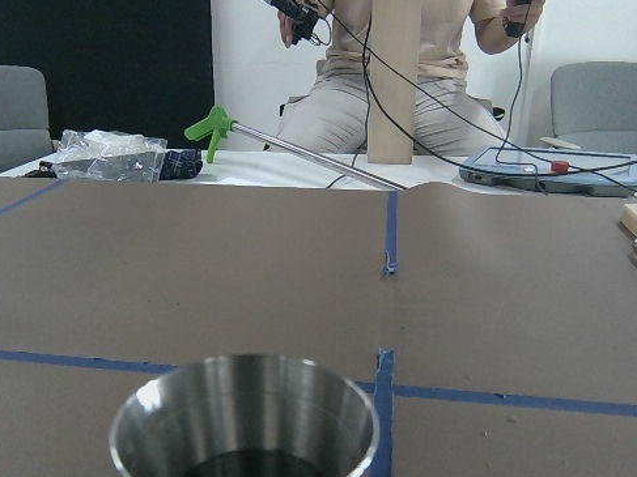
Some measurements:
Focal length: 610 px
[INFO] the point at <581, 109> z-depth (mm): 2330
[INFO] the point at <330, 234> z-depth (mm): 557
[INFO] the point at <234, 154> z-depth (mm): 1382
[INFO] the point at <412, 7> z-depth (mm): 1199
[INFO] the point at <279, 205> z-depth (mm): 642
[INFO] the point at <548, 124> z-depth (mm): 2525
